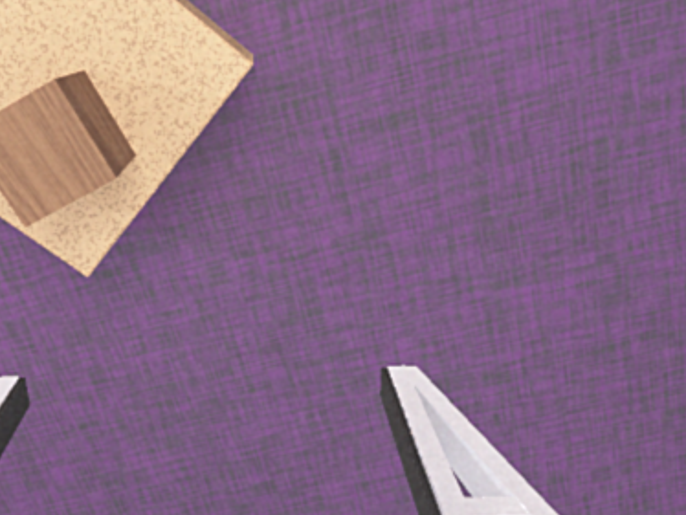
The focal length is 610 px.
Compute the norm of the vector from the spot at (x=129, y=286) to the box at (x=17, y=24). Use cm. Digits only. 12.9
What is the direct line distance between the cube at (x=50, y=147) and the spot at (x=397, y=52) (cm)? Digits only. 14.6
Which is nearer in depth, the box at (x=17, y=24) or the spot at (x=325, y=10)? box at (x=17, y=24)
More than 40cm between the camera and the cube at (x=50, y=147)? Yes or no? no
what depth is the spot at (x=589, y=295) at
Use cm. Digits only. 30.3
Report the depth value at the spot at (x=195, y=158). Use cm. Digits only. 25.3
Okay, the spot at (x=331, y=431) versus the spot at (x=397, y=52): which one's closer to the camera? spot at (x=397, y=52)
